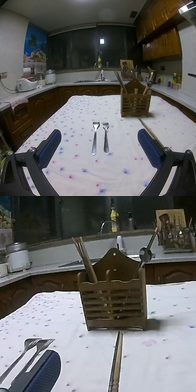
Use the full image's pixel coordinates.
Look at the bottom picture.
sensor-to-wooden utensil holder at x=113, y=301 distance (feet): 1.4
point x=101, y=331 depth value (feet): 1.5
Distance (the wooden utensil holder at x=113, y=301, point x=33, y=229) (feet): 7.4
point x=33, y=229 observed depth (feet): 7.7
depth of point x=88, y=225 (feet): 7.1
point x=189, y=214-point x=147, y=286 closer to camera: point x=147, y=286
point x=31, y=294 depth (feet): 5.5
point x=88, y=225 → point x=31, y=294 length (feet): 3.3
